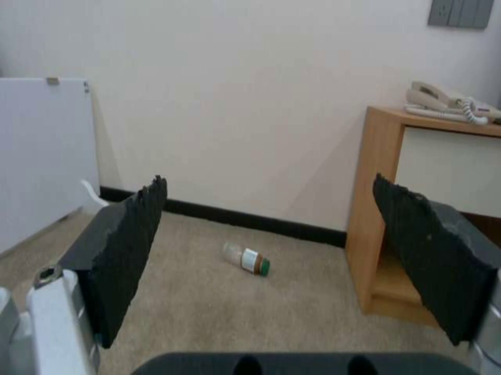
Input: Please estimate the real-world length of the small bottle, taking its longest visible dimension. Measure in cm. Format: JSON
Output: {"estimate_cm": 18.1}
